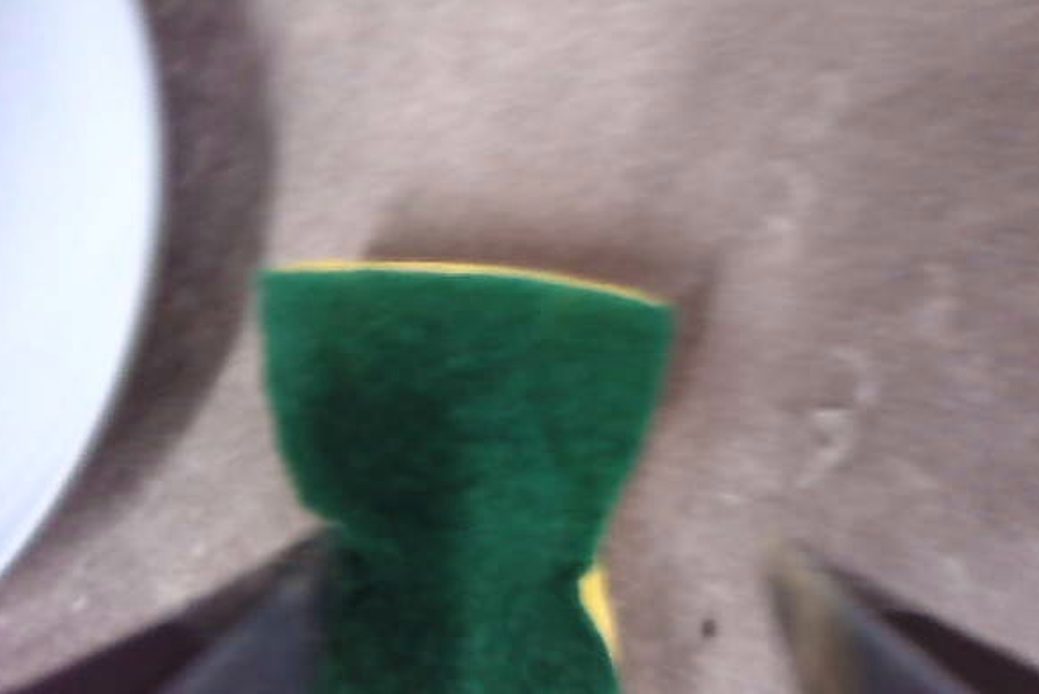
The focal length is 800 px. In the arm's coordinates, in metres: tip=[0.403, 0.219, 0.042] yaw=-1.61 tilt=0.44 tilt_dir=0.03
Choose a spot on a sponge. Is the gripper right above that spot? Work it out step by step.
Sponge: at (461, 451)
Going straight down, the gripper lands at: (554, 548)
Error right in the picture ≈ -0.015 m
Error up in the picture ≈ 0.015 m
Picture right, in the arm's axes = (cos(yaw), sin(yaw)) = (cos(-1.61), sin(-1.61)) = (-0.039, -0.999)
Picture up, in the arm's axes = (-sin(yaw), cos(yaw)) = (0.999, -0.039)
Move = error right * picture right + error up * picture up = -0.015 * (-0.039, -0.999) + 0.015 * (0.999, -0.039) = (0.016, 0.014) m
New position = tip + move = (0.403, 0.219) + (0.016, 0.014) = (0.419, 0.233) m
Distance to move = sqrt(0.016^2 + 0.014^2) = 0.021 m
Lined up (within 0.02 m)? 0.021 >= 0.02, so no
